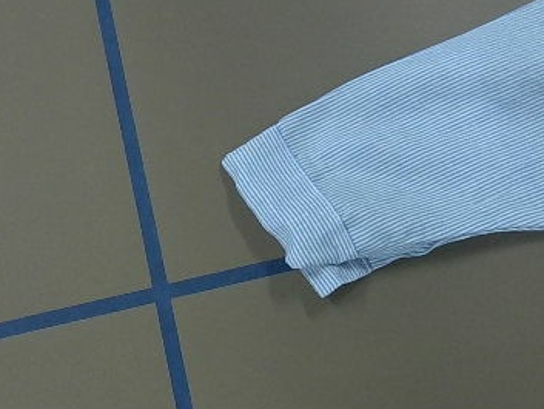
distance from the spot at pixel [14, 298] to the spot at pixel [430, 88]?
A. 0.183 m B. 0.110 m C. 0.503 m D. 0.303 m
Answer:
D
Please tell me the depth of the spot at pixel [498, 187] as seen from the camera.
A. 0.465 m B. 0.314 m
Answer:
A
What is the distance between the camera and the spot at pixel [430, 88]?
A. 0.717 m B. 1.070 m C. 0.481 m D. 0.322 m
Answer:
C
